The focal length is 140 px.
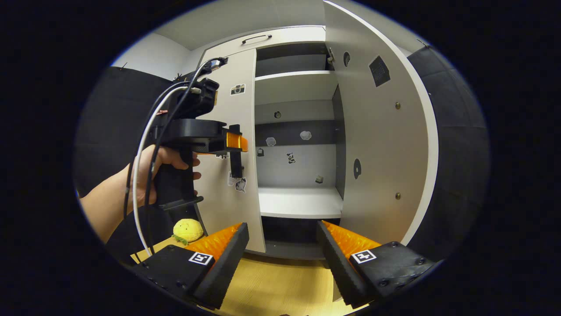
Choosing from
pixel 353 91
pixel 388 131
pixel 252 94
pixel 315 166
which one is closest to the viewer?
pixel 388 131

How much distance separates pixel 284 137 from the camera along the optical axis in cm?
60.7

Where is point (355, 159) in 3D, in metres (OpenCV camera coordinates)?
(0.143, -0.003, 0.243)

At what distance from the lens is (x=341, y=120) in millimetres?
419

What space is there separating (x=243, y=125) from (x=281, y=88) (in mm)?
246

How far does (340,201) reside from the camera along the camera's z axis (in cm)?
41.0

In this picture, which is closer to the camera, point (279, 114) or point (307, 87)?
point (307, 87)

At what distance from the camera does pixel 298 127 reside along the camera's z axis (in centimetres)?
58.9

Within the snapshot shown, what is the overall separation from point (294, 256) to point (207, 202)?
0.346 m

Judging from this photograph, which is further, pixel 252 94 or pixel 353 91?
pixel 252 94

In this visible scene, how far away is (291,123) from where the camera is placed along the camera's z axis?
0.593 meters

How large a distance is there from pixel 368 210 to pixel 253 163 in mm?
272

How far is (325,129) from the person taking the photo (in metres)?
0.563

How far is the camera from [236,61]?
31.6 centimetres

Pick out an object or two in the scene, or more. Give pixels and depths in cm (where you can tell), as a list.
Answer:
- yellow plush toy (187, 230): 46.7 cm
- tall double-door shoe cabinet (293, 131): 59.5 cm
- light wood-grain floor (271, 285)

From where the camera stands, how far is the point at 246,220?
1.205ft

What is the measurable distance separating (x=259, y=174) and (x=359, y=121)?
20.68 inches

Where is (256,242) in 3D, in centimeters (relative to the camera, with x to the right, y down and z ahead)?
(-8.1, 29.4, 37.8)
